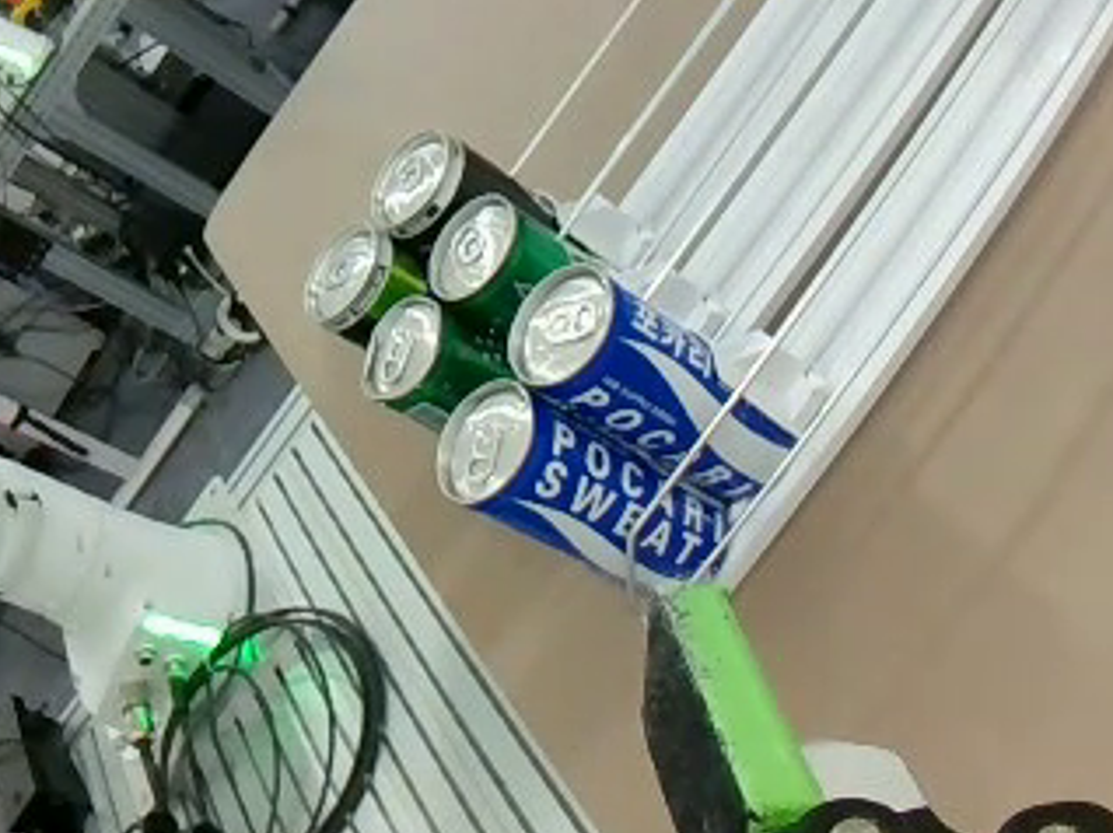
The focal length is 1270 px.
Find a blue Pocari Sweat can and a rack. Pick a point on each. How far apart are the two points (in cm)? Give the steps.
Blue Pocari Sweat can: pixel (600, 355), depth: about 46.8 cm
Rack: pixel (918, 22), depth: about 58.9 cm
Offset across the image: about 24.4 cm
Depth offset = 58.9 - 46.8 = 12.1 cm
Distance = sqrt(offset across the image^2 + depth offset^2) = sqrt(24.4^2 + 12.1^2) = 27.2 cm
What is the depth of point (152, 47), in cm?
305.5
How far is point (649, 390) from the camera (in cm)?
48.2
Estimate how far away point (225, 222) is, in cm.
111.0
